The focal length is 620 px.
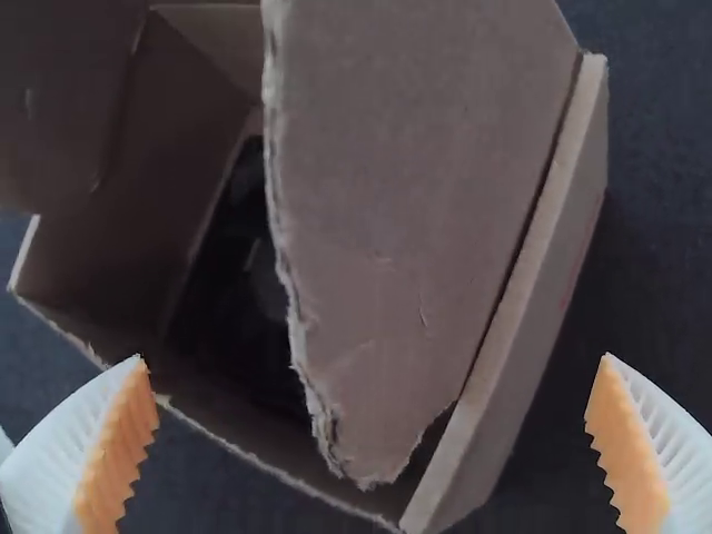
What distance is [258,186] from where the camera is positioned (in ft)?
0.861

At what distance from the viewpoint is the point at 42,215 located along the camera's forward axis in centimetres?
18.7

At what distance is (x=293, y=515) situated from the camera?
22.4 cm

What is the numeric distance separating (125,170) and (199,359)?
0.087 meters

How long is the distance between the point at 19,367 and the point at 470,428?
286 mm

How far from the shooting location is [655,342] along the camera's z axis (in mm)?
191

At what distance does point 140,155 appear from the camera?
22.4 cm

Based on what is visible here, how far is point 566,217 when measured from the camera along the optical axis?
14.9 cm

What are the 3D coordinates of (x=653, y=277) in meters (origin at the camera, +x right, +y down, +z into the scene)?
(0.103, -0.001, 0.197)

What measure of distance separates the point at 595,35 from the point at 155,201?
201mm

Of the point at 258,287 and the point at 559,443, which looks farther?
the point at 258,287

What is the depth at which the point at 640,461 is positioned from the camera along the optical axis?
0.094m

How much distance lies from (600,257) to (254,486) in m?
0.160

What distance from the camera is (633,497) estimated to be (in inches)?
3.73

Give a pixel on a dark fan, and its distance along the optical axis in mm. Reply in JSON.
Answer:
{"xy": [239, 323], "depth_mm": 250}

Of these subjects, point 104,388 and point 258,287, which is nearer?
point 104,388

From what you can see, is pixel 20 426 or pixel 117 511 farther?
pixel 20 426

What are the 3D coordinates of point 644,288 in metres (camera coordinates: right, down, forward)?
(0.099, 0.003, 0.197)
